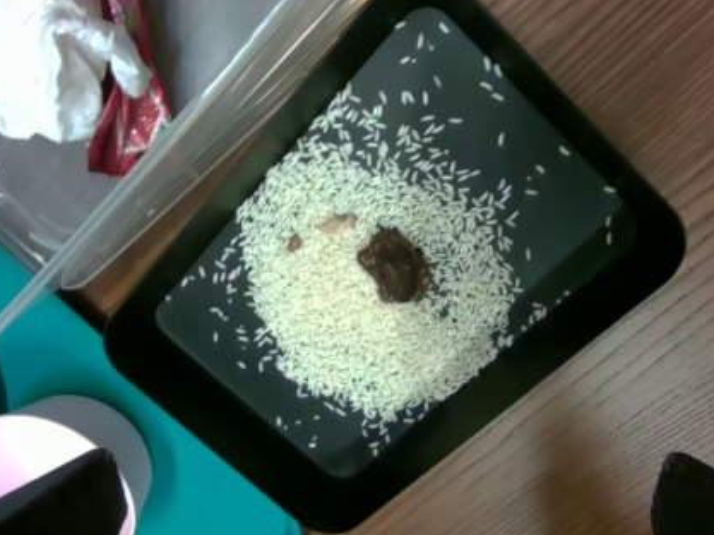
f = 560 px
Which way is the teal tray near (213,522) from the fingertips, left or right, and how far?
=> Left by 12.5 cm
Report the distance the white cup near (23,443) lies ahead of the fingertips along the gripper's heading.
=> 20.0 cm
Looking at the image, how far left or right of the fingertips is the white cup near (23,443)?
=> Left by 23.1 cm
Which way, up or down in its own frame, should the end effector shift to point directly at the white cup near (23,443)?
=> Down
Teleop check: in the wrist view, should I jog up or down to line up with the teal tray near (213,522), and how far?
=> Down by 25.3 cm
